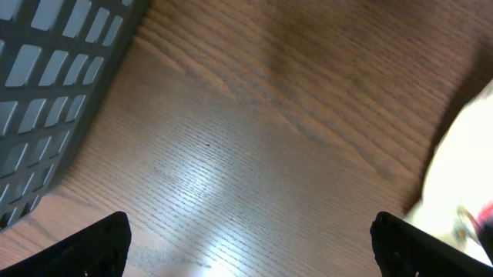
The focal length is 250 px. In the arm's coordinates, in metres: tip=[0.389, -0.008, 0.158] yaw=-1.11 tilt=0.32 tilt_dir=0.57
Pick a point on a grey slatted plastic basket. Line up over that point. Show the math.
Grey slatted plastic basket: at (65, 37)
Going straight down, the gripper lands at: (253, 149)
Gap right in the image ≈ -0.116 m
Gap up in the image ≈ 0.088 m
Image right, in the arm's axes = (cos(yaw), sin(yaw)) = (cos(-1.11), sin(-1.11)) = (0.445, -0.896)
Image up, in the arm's axes = (-sin(yaw), cos(yaw)) = (0.896, 0.445)
Move = gap right · image right + gap up · image up = -0.116 · (0.445, -0.896) + 0.088 · (0.896, 0.445) = (0.027, 0.143) m
New position = tip + move = (0.389, -0.008) + (0.027, 0.143) = (0.416, 0.135) m
Distance to move = √(0.027² + 0.143²) = 0.146 m
Already lined up (within 0.02 m)? 0.146 ≥ 0.02, so no
